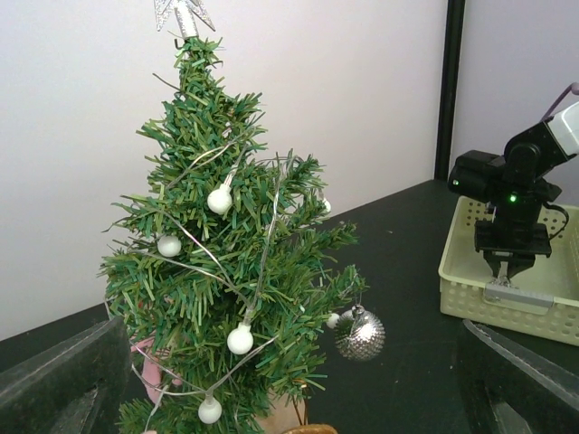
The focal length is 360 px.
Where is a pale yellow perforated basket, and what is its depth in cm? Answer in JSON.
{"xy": [541, 305], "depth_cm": 46.5}
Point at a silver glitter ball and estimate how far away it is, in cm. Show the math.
Pixel: (360, 334)
Opposite edges: (338, 321), (380, 350)
Size in the image = sqrt((380 - 338)^2 + (350 - 321)^2) = 51 px
True size: about 4.5 cm
Depth = focal length * true size / size in the image = 360 * 4.5 / 51 = 31.8 cm
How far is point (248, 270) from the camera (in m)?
0.210
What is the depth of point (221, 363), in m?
0.228
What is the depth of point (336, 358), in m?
0.514
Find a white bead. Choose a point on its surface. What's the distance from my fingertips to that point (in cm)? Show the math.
Where the fingertips would meet: at (293, 342), depth: about 9.6 cm
White bead: at (167, 244), depth: about 23.5 cm
Ahead = object depth - fingertip depth = 23.5 - 9.6 = 13.9 cm
Right of the fingertips: about -8.2 cm
Down from the fingertips: about -1.7 cm
Straight-line distance = sqrt(ahead^2 + right^2 + down^2) = sqrt(13.9^2 + (-8.2)^2 + (-1.7)^2) = 16.2 cm
